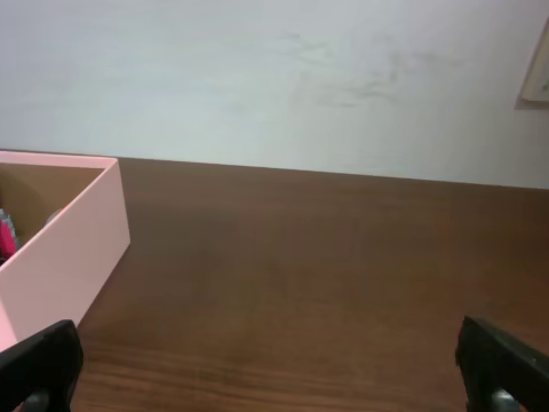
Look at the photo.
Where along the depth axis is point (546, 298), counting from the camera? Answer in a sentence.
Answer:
From the viewpoint of this photo, point (546, 298) is 381 mm away.
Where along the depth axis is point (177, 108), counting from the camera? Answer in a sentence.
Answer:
From the viewpoint of this photo, point (177, 108) is 591 mm away.
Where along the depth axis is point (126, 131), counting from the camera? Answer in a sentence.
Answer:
From the viewpoint of this photo, point (126, 131) is 614 mm away.
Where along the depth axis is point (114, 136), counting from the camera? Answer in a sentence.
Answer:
From the viewpoint of this photo, point (114, 136) is 620 mm away.
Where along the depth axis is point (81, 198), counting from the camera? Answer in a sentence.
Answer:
From the viewpoint of this photo, point (81, 198) is 297 mm away.
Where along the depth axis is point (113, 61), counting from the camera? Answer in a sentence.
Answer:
From the viewpoint of this photo, point (113, 61) is 561 mm away.
